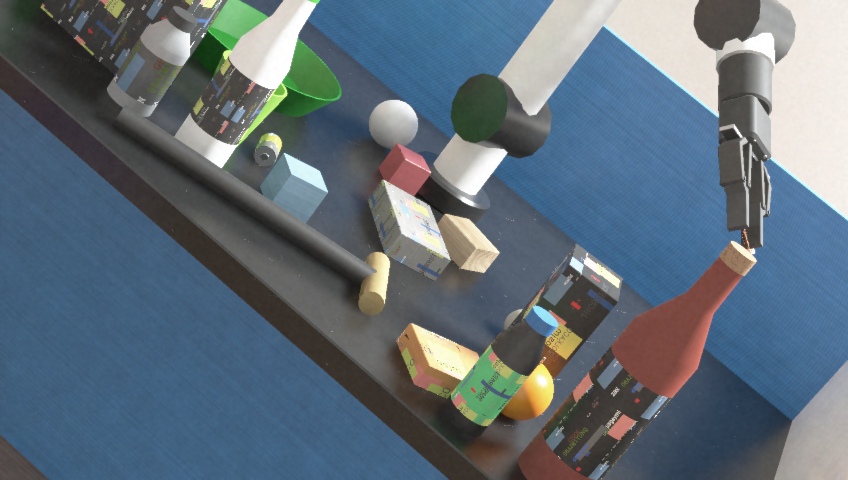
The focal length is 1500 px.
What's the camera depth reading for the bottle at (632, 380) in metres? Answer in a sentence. The distance from the camera to the bottle at (632, 380) is 1.40 metres.
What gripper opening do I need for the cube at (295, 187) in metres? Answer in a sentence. To grasp the cube at (295, 187), the gripper must open about 0.06 metres.
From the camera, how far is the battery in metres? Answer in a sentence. The estimated depth of the battery from the camera is 1.69 metres.
